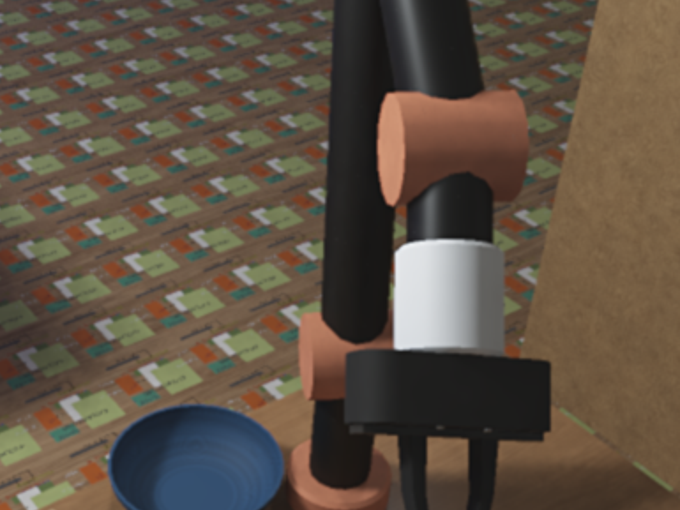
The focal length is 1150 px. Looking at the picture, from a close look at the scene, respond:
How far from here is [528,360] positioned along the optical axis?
0.755 m

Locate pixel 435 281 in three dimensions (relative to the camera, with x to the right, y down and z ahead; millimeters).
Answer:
(60, 17, 739)

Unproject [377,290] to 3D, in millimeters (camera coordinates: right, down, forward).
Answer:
(30, 29, 957)

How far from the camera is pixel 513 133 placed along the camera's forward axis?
0.759 metres

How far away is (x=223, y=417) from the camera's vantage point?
112.4cm

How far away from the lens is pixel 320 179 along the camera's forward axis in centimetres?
287.5

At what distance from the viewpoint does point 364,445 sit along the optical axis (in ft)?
3.401

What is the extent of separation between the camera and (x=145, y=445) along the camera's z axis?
1102 millimetres

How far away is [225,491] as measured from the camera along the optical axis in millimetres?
1086

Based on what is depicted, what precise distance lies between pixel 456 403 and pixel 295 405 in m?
0.494

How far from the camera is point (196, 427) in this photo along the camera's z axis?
1.126 meters

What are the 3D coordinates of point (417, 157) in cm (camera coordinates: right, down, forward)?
(4.9, -6.2, 74.8)

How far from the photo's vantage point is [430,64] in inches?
30.30
